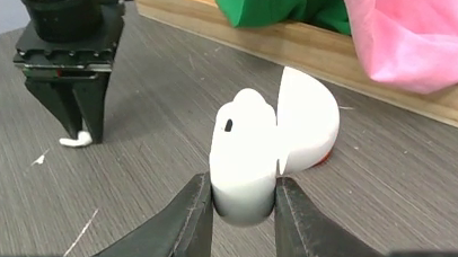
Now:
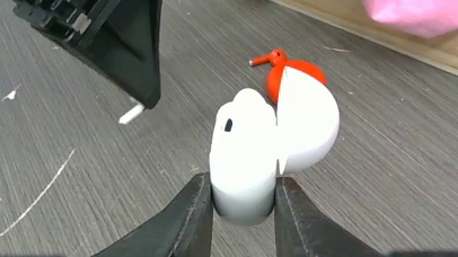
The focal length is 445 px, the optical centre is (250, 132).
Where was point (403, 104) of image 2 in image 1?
[406, 156]
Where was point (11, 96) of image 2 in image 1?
[40, 160]
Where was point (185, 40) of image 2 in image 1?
[199, 103]
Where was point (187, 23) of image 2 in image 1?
[201, 87]
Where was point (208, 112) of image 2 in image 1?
hidden
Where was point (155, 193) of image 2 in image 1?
hidden
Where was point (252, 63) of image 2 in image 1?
hidden
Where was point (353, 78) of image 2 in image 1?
[358, 133]
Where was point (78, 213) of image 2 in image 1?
out of view
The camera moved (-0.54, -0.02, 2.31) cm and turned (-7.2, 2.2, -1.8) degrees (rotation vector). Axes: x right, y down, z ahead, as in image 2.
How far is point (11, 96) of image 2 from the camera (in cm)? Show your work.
Match in image 1: (40, 160)
Lens distortion: small
With the camera's turn undone = (40, 160) rotated by (7.2, -2.2, 1.8) degrees = (19, 97)
Shift in x = 19 - 11 = 8 px, too small to triangulate
Estimated depth ≈ 37.8 cm
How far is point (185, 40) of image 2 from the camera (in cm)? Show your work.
Match in image 1: (199, 103)
Lens distortion: small
With the camera's turn undone = (199, 103) rotated by (7.2, -2.2, 1.8) degrees = (182, 44)
Shift in y = 44 - 40 = 4 px, too small to triangulate
Estimated depth ≈ 42.9 cm
